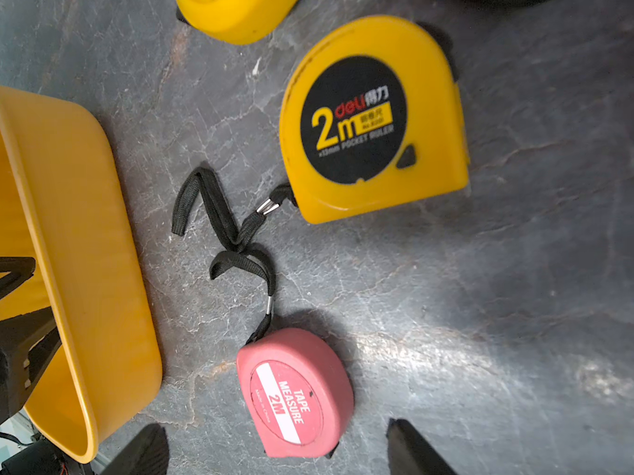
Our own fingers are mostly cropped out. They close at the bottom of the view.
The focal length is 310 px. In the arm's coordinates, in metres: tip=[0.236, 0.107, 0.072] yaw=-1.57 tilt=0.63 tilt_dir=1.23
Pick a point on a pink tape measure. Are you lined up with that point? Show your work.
Pink tape measure: at (293, 391)
Going straight down, the gripper lands at: (357, 351)
Gap right in the picture ≈ -0.023 m
Gap up in the picture ≈ -0.018 m
Picture right, in the arm's axes = (cos(yaw), sin(yaw)) = (cos(-1.57), sin(-1.57)) = (0.001, -1.000)
Picture up, in the arm's axes = (-sin(yaw), cos(yaw)) = (1.000, 0.001)
Move = gap right × picture right + gap up × picture up = -0.023 × (0.001, -1.000) + (-0.018) × (1.000, 0.001) = (-0.018, 0.023) m
Goal = tip + move = (0.236, 0.107) + (-0.018, 0.023) = (0.218, 0.130) m
Length of the move = √((-0.018)² + 0.023²) = 0.029 m
Lined up (within 0.02 m)? 0.029 ≥ 0.02, so no
